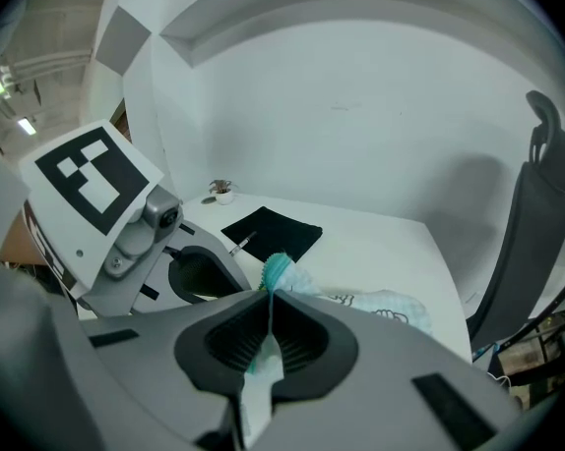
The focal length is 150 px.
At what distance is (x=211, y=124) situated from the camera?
505mm

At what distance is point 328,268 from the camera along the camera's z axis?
0.822ft

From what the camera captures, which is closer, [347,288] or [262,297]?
[262,297]

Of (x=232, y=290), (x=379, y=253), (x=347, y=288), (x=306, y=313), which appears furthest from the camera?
(x=379, y=253)

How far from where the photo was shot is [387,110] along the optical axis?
0.964 ft

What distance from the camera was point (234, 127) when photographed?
0.480m

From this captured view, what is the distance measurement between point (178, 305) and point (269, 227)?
27.5 centimetres

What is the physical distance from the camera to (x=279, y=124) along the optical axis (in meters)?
0.425

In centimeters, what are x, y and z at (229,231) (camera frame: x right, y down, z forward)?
(-12.6, 1.5, 34.4)

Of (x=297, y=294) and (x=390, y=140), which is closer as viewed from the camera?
(x=297, y=294)

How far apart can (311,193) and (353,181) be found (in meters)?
0.147

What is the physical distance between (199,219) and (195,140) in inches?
15.57

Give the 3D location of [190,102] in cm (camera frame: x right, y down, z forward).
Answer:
(-38.4, -51.8, 44.4)

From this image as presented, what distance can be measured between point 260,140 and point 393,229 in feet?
1.626

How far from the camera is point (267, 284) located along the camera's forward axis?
0.384 feet

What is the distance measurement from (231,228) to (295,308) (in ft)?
1.005

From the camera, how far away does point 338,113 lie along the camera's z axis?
0.349 meters

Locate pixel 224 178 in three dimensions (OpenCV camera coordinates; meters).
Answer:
(-0.259, -0.213, 0.622)

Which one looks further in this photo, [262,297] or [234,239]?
[234,239]

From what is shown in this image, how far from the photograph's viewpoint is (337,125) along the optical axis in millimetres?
368

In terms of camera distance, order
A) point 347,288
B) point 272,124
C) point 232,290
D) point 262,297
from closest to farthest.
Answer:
1. point 262,297
2. point 232,290
3. point 347,288
4. point 272,124

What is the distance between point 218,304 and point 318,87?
526mm

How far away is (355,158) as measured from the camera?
398 millimetres
